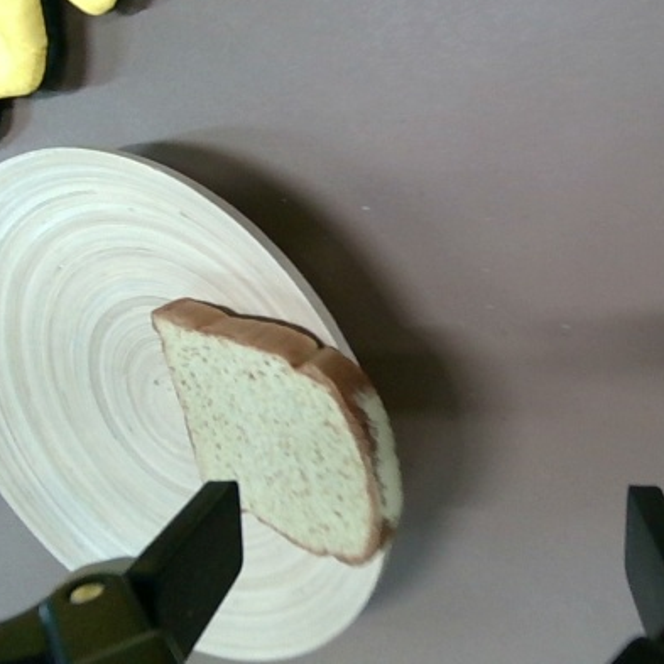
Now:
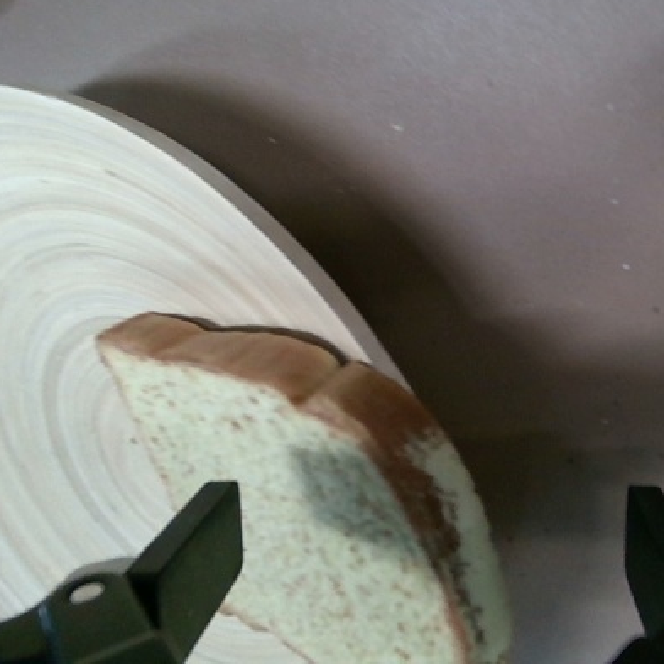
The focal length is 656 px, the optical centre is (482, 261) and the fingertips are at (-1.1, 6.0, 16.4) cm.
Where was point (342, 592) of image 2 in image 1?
[305, 478]
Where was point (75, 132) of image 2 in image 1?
[151, 183]
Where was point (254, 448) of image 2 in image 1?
[261, 391]
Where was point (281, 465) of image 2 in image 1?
[278, 401]
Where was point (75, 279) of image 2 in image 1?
[134, 270]
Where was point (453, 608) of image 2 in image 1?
[371, 483]
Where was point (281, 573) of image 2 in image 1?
[265, 470]
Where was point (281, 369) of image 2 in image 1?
[286, 346]
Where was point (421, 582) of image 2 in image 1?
[354, 469]
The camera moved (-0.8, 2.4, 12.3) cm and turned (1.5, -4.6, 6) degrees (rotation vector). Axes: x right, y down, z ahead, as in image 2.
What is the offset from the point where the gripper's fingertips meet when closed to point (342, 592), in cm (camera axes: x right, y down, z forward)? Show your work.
Match in image 1: (305, 478)
Lens distortion: small
Corrected for the turn = (305, 478) rotated by (-1.5, 4.6, -6) degrees = (383, 508)
Disparity in y = 508 - 592 = -84 px
Pixels from centre = 508 - 261 = 247 px
Depth = (focal length * move down - pixels from centre * move ahead) / disparity = (656 * 2.4 - 247 * 12.3) / (-84) = (1574.4 - 3038.1) / (-84) = -1463.7 / (-84) = 17.4 cm
Right of the camera = (x - centre x) * depth / focal length = (342 - 482) * 17.4 / 656 = -3.7 cm
Down from the camera = (y - centre y) * depth / focal length = (592 - 261) * 17.4 / 656 = 8.8 cm
Offset = (right, down, depth) - fingertips = (-3.7, 8.8, 17.4) - (-1.1, 6.0, 16.4) = (-2.6, 2.8, 1.0) cm
Would closing now pinch that exact spot? no
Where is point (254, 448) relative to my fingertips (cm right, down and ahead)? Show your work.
Match in image 1: (261, 391)
Lens distortion: small
Corrected for the turn = (261, 391) rotated by (-1.5, 4.6, -6) degrees = (332, 425)
Disparity in x = 332 - 254 = 78 px
Pixels from centre = 332 - 482 = -150 px
Depth = (focal length * move right - pixels from centre * move ahead) / disparity = (656 * (-0.8) - (-150) * 12.3) / 78 = (-524.8 - (-1845)) / 78 = 1320.2 / 78 = 16.9 cm
Right of the camera = (x - centre x) * depth / focal length = (254 - 482) * 16.9 / 656 = -5.9 cm
Down from the camera = (y - centre y) * depth / focal length = (448 - 261) * 16.9 / 656 = 4.8 cm
Offset = (right, down, depth) - fingertips = (-5.9, 4.8, 16.9) - (-1.1, 6.0, 16.4) = (-4.8, -1.2, 0.5) cm
Would closing now pinch that exact spot? maybe
